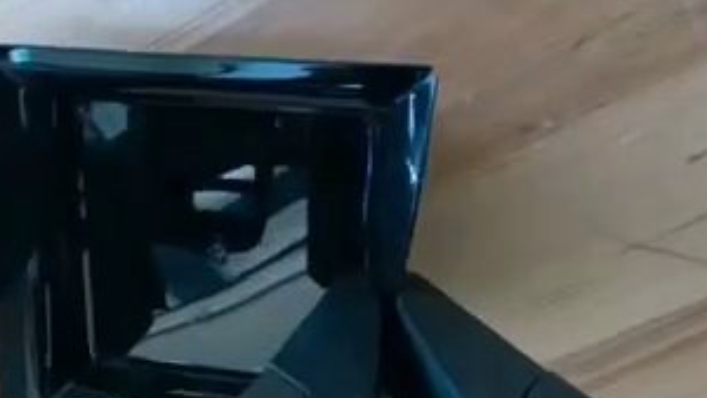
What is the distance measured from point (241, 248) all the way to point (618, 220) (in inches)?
2.15

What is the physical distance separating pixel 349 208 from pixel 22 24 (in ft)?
0.18

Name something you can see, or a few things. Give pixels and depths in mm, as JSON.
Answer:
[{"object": "square glossy black mini plate", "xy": [180, 231], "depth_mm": 113}]

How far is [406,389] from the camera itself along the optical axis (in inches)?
3.48

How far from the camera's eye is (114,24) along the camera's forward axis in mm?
109

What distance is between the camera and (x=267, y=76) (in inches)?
3.91

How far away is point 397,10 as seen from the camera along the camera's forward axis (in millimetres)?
105

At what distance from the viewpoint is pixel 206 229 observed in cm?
11.2

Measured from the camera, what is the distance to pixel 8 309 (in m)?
0.11

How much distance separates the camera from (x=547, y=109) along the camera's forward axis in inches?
4.21

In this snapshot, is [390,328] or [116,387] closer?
[390,328]

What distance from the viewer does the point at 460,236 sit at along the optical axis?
11.4 centimetres

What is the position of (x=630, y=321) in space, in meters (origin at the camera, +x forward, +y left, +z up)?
(0.115, -0.041, -0.018)

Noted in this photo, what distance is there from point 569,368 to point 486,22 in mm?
54

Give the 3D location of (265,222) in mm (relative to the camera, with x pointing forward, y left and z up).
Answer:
(111, 13, -3)

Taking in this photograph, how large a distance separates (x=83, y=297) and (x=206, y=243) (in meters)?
0.02
